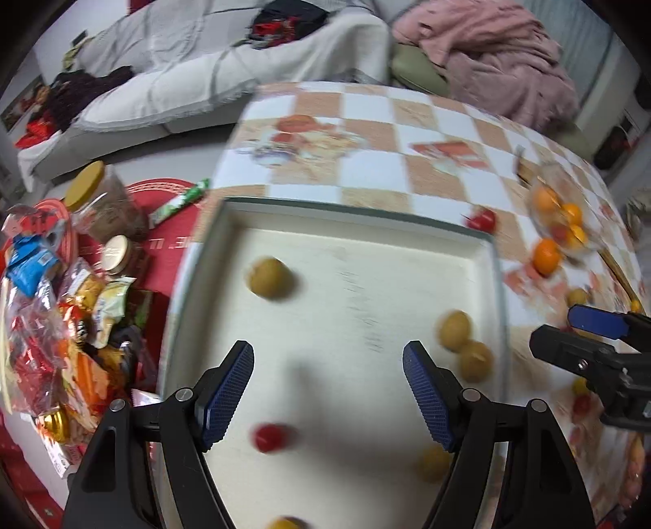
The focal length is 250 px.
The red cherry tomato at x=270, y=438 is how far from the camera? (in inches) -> The red cherry tomato at x=270, y=438 lies at roughly 4.7in from the camera.
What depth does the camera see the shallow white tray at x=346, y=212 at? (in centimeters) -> The shallow white tray at x=346, y=212 sits 16.9cm from the camera.
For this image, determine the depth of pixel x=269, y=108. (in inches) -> Measured from the camera, pixel x=269, y=108 is 10.8in away.
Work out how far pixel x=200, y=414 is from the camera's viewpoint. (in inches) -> The distance from the camera to pixel x=200, y=414 is 2.5in.
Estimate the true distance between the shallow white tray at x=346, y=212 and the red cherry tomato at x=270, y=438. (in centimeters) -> The straight-line distance between the shallow white tray at x=346, y=212 and the red cherry tomato at x=270, y=438 is 15.2cm.
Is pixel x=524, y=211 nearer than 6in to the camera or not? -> no
